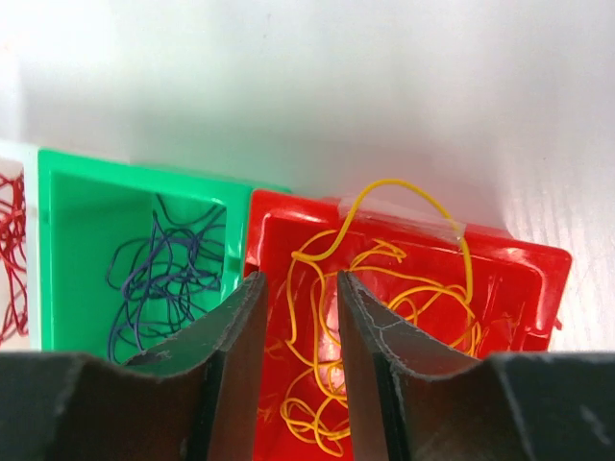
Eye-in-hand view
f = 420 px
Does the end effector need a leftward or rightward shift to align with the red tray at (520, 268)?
Right!
